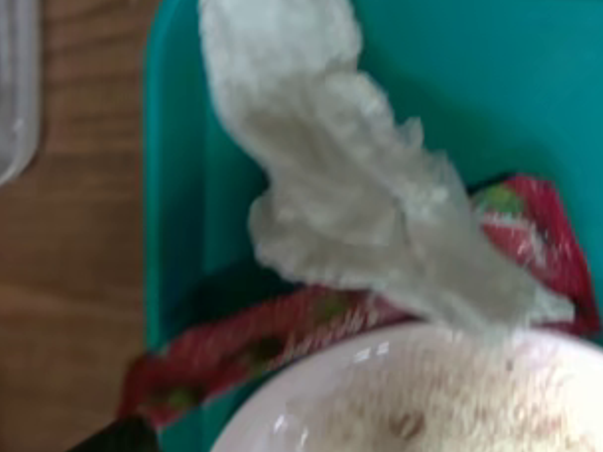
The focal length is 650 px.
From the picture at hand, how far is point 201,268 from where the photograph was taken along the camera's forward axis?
223 mm

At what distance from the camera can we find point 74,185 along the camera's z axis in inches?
8.96

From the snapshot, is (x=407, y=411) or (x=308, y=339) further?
(x=407, y=411)

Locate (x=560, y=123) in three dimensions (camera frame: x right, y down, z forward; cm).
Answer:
(7.9, -3.1, 18.7)

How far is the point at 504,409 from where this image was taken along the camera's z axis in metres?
0.21

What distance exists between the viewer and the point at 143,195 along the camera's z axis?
22.4 centimetres

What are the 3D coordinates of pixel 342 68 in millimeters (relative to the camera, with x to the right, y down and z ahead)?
(12, -44, 181)

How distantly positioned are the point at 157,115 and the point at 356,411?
0.12 meters

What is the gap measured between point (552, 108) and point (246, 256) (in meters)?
0.11

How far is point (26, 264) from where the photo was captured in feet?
0.79

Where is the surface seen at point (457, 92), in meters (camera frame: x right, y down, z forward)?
(0.047, -0.041, 0.191)

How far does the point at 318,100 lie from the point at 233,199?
5.2cm

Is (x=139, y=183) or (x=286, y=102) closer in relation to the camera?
(x=286, y=102)

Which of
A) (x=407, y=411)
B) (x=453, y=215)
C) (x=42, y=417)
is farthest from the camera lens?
(x=42, y=417)

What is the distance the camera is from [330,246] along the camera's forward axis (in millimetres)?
173

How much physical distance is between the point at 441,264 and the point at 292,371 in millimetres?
74

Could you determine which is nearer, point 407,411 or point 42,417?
point 407,411

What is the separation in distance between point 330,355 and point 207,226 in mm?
59

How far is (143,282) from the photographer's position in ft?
0.77

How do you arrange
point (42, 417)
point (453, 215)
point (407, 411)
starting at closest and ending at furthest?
point (453, 215) < point (407, 411) < point (42, 417)

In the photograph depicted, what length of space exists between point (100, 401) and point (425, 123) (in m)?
0.16

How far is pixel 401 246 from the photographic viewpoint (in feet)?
0.56

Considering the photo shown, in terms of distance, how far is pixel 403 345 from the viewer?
0.692 feet
